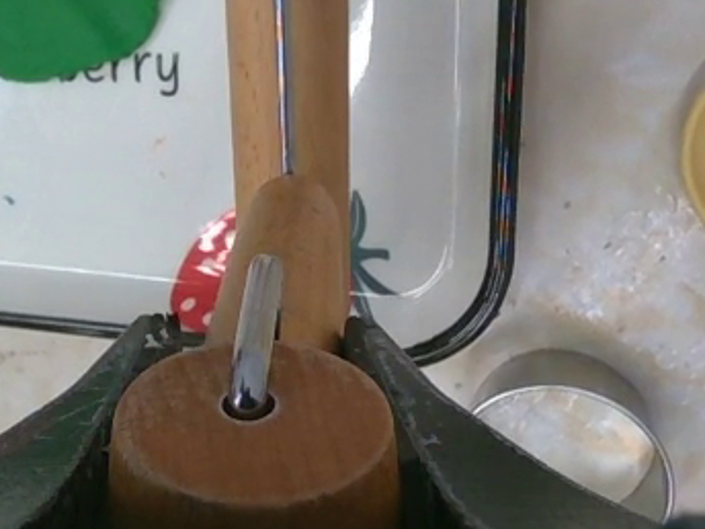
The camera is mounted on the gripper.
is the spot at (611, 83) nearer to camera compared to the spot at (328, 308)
No.
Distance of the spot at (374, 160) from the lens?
About 32.0 centimeters.
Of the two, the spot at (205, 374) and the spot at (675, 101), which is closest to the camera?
The spot at (205, 374).
